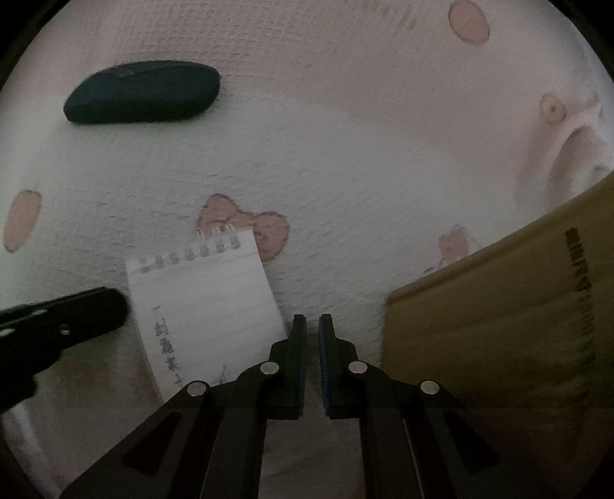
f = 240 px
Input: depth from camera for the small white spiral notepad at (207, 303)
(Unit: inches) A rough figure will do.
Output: 4 inches.
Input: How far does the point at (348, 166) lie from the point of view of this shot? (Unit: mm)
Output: 172 millimetres.
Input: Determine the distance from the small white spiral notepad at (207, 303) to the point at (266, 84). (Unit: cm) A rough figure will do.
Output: 18 centimetres.
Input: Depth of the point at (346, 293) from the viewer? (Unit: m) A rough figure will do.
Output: 0.14 metres.
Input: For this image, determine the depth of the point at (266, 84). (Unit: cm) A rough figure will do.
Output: 16 centimetres.
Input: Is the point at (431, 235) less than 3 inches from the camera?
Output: No.
